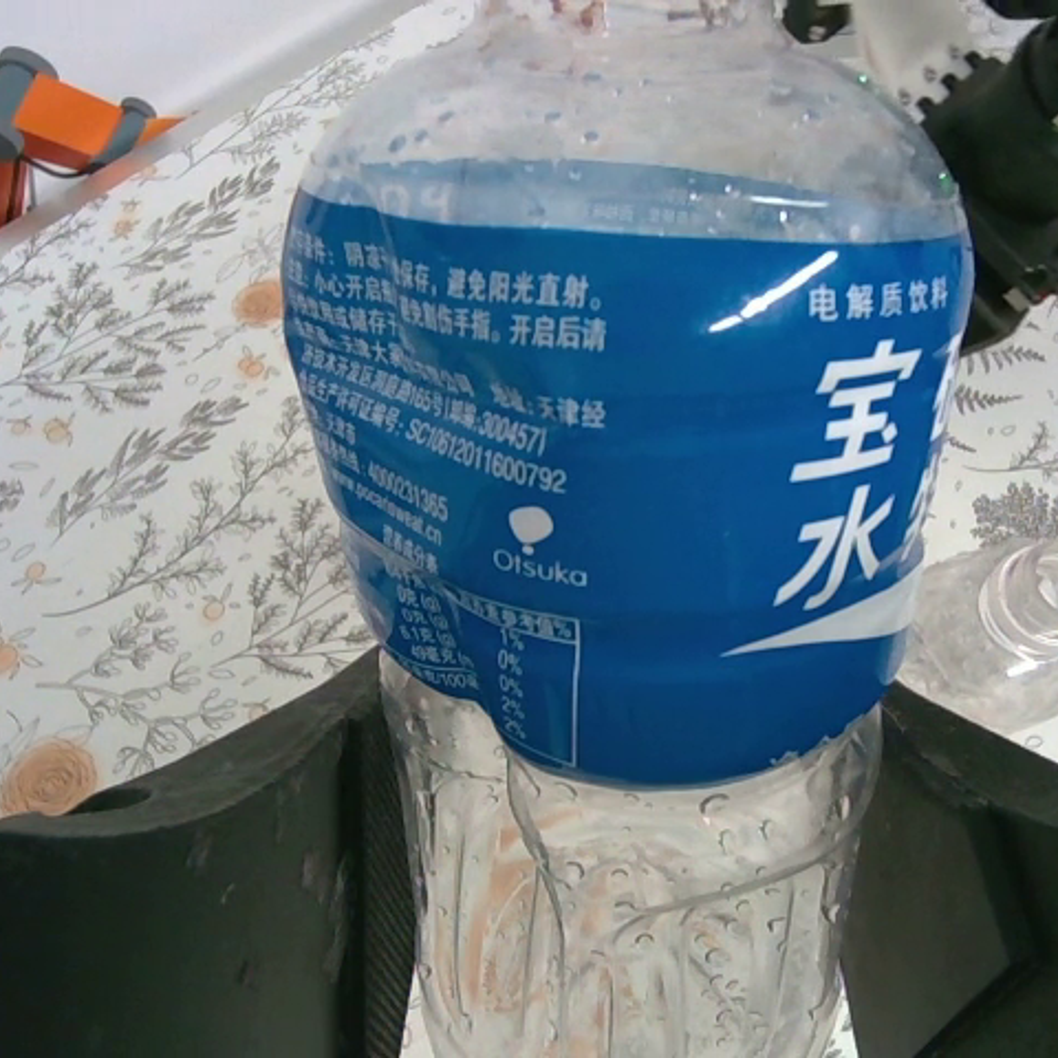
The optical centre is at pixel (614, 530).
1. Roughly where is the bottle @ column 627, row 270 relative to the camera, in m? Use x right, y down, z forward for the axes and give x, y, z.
(0.001, -0.017, 0.055)
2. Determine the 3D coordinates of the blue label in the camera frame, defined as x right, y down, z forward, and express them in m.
(0.001, -0.005, 0.060)
